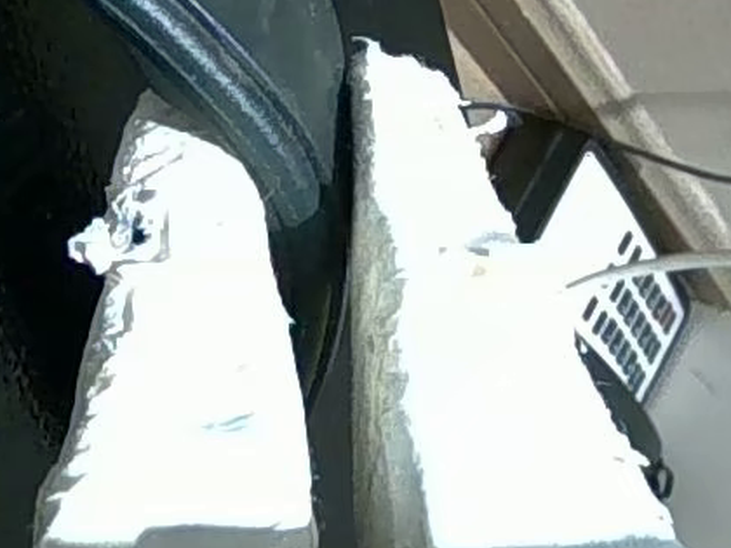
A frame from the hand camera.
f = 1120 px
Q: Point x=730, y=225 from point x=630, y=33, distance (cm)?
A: 16.3 cm
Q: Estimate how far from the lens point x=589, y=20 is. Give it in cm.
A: 54.8 cm
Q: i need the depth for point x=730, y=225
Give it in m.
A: 0.660 m
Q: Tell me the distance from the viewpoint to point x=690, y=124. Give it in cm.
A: 59.0 cm
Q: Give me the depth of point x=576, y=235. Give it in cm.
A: 65.8 cm
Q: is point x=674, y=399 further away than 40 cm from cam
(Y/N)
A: Y
